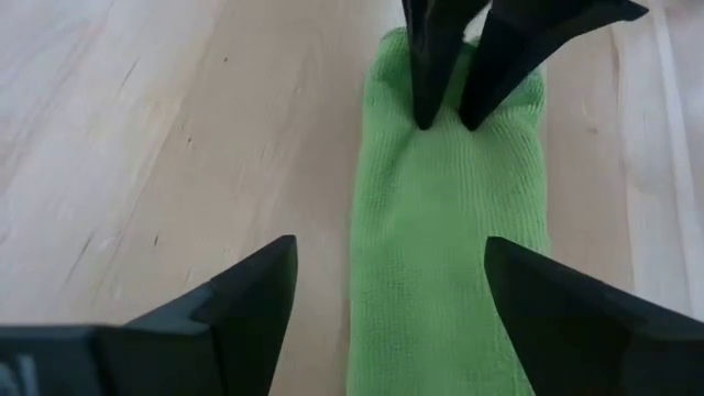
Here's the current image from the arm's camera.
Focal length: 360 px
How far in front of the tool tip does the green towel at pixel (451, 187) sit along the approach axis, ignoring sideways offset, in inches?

The green towel at pixel (451, 187): 2.6 inches.

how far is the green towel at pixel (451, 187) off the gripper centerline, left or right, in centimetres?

3.8 centimetres right or so.

